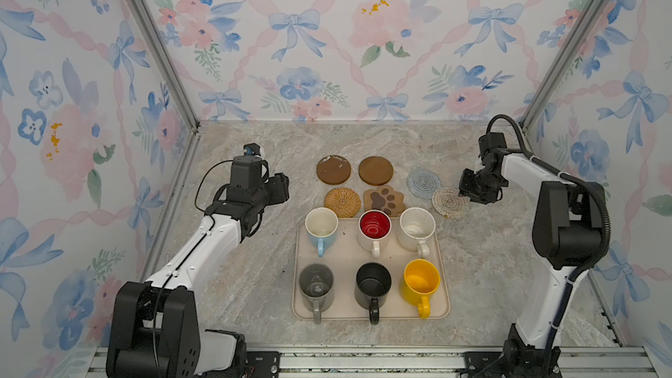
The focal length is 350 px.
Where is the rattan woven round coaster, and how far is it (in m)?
(345, 202), 1.022 m
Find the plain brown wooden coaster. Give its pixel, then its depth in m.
(374, 170), 1.105 m
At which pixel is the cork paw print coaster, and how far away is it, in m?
(386, 198), 1.033 m
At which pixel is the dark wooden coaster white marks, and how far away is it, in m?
(333, 169), 1.101 m
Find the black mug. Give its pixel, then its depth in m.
(372, 284), 0.863 m
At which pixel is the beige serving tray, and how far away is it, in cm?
(347, 254), 93.3 cm
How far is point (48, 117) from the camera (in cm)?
62.9
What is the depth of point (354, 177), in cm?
108.4
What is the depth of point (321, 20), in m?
0.982
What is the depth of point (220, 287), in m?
0.873
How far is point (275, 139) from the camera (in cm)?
118.1
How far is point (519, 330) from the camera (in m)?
0.668
